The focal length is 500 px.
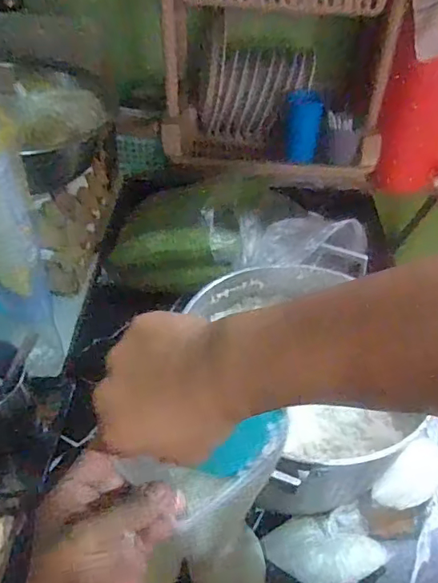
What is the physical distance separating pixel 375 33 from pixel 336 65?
0.307 ft

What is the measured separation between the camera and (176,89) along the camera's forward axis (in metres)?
1.06

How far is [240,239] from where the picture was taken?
35.32 inches

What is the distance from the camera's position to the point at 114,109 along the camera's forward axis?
1.10 metres

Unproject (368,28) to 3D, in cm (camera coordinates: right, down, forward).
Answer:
(28.1, -49.3, 96.0)

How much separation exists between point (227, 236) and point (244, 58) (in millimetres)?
421

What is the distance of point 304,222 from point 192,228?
0.661 feet

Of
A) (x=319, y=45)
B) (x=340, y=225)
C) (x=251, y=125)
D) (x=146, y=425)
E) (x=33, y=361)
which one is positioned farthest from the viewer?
(x=251, y=125)

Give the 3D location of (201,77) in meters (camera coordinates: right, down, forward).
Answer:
(-0.036, -0.447, 1.081)

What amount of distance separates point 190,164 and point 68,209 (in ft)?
1.41

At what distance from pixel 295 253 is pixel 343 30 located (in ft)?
1.51

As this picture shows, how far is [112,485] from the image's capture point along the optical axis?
318mm

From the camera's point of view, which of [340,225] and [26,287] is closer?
[26,287]

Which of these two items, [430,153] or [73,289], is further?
[430,153]

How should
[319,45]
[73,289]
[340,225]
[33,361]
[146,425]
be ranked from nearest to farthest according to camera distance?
[146,425], [33,361], [73,289], [340,225], [319,45]

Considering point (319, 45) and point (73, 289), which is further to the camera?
point (319, 45)

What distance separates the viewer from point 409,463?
0.63m

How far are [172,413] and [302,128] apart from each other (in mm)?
908

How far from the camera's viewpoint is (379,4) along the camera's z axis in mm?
907

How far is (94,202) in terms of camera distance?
899 millimetres

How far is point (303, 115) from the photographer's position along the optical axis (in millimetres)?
1033

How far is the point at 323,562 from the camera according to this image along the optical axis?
53.6cm

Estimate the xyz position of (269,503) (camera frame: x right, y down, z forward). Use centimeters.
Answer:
(5.5, 23.3, 53.9)
